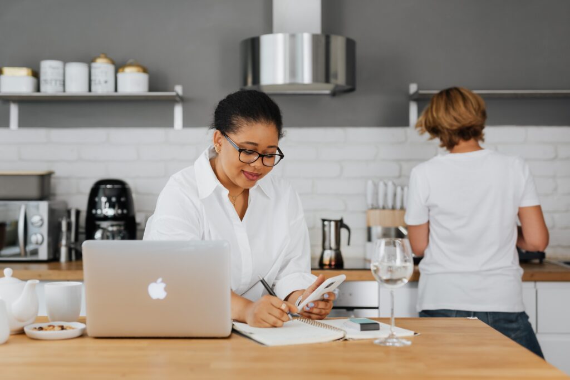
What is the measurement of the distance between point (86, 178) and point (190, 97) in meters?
0.71

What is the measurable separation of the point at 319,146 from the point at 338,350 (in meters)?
2.16

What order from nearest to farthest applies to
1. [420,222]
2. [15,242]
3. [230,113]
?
[230,113] < [420,222] < [15,242]

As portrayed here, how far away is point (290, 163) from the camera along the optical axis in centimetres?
346

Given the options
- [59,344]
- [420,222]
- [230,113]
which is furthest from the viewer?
[420,222]

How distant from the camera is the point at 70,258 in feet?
10.3

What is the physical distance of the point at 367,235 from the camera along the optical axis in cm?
334

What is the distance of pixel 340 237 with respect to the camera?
3391 millimetres

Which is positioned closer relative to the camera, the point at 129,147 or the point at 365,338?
the point at 365,338

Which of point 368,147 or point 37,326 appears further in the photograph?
point 368,147

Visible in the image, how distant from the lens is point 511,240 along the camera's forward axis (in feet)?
7.88

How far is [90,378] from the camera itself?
1.17 meters

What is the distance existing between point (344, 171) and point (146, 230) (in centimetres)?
154

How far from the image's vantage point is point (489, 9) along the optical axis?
3.45 metres

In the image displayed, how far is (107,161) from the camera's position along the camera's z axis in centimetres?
348

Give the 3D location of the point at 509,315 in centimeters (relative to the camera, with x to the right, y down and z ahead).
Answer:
(82, 46, 238)

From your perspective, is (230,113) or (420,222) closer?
(230,113)

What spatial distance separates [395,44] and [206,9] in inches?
40.6

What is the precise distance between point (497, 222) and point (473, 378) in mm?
1289

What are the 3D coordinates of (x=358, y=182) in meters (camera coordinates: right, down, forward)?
(0.39, -0.04, 3.46)

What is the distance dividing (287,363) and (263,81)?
1.88m

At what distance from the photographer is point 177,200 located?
74.8 inches

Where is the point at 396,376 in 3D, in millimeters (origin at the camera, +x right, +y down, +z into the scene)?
(202, 340, 1181)
